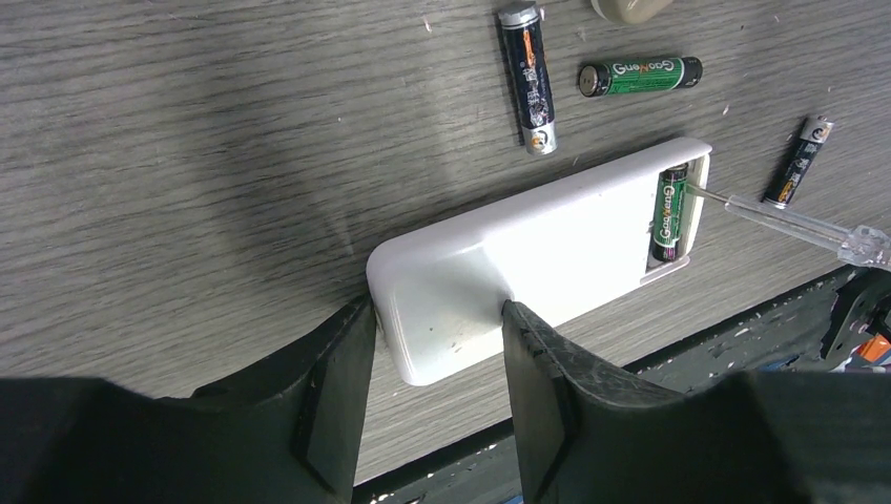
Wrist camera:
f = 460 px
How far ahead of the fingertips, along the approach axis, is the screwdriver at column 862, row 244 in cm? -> Approx. 1.0 cm.
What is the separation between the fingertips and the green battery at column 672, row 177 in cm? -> Approx. 9.7 cm.
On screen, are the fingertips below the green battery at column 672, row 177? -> Yes.
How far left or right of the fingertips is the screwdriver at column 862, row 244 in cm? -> Right 13.3 cm.
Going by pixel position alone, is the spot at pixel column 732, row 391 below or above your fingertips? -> Below.
